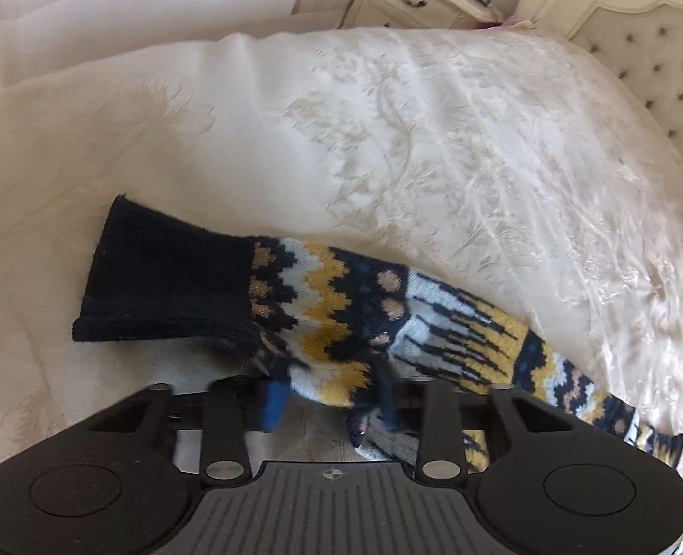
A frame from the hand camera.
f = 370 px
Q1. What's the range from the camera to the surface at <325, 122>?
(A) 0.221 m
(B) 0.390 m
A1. (A) 0.221 m

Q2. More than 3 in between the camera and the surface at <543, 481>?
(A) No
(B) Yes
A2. (A) No

